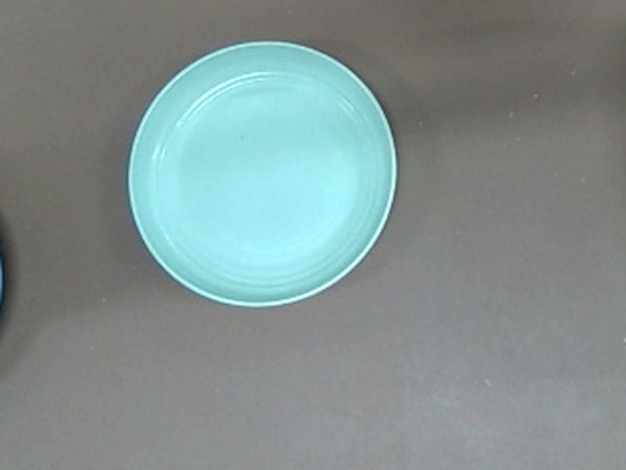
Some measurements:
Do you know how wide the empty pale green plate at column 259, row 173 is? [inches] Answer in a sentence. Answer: To fit around the empty pale green plate at column 259, row 173, the fingers should spread 7.9 in.
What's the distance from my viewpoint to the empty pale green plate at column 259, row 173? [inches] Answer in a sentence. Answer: Relative to the camera, the empty pale green plate at column 259, row 173 sits at a depth of 23.3 in.
